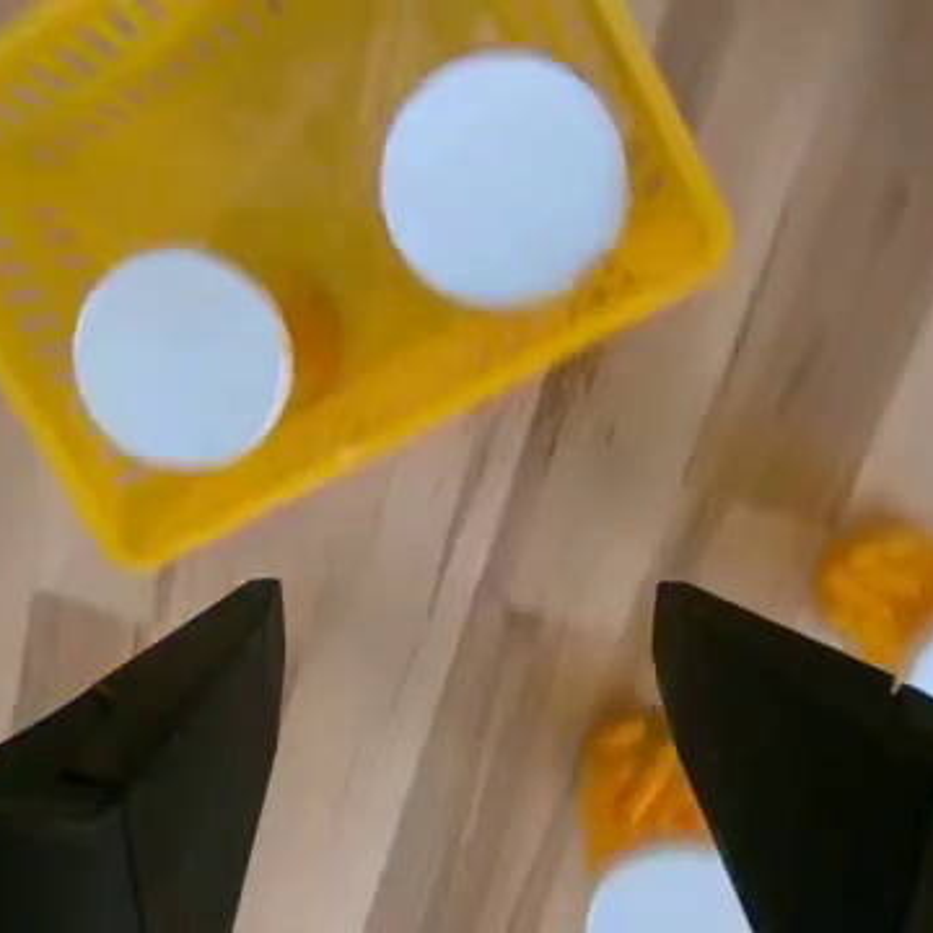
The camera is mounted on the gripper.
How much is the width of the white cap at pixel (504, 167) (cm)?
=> It's about 4.5cm across.
